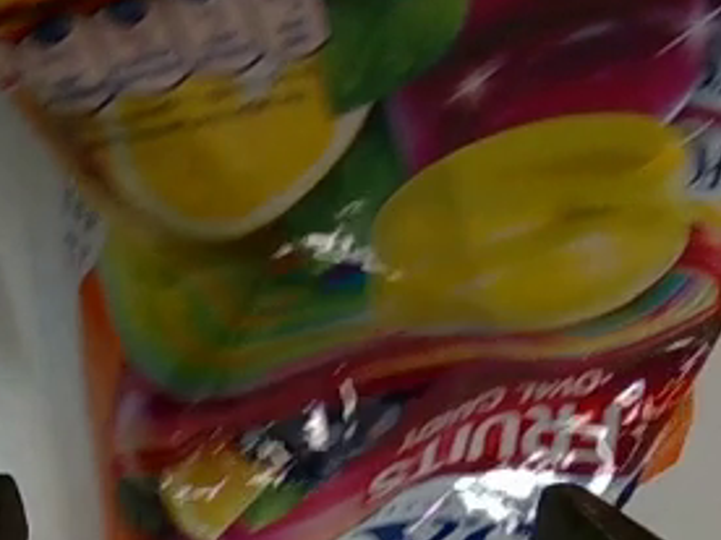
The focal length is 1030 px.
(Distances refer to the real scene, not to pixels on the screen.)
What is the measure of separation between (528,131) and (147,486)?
7.2 centimetres

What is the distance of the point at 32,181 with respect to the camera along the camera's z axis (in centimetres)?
15.1

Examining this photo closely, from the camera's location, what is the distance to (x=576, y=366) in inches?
6.08

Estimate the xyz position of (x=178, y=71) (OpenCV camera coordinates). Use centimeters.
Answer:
(-2.1, -2.3, 12.0)

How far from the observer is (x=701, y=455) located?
0.245 metres

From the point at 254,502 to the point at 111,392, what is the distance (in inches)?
1.04

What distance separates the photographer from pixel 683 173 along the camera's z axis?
147mm

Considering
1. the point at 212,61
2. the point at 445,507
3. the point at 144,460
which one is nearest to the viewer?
the point at 212,61

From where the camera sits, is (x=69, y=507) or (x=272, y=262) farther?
(x=69, y=507)

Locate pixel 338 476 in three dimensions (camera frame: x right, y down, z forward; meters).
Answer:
(-0.003, 0.031, 0.151)

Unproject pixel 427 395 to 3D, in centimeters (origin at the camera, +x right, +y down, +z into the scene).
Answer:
(1.0, 1.8, 14.8)

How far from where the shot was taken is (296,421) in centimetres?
14.3

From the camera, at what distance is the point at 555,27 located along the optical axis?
0.133 metres

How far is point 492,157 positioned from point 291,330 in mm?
34

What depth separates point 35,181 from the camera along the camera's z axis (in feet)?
0.496

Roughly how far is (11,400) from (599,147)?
0.100m

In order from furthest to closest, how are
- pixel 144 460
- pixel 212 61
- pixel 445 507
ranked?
pixel 445 507
pixel 144 460
pixel 212 61

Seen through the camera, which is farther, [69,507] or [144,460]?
[69,507]

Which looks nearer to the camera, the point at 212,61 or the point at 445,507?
the point at 212,61

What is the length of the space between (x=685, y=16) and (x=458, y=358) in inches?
2.12

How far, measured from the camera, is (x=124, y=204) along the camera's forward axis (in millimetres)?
126

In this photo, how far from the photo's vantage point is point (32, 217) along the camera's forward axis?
0.153 metres

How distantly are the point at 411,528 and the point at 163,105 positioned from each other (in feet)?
0.272
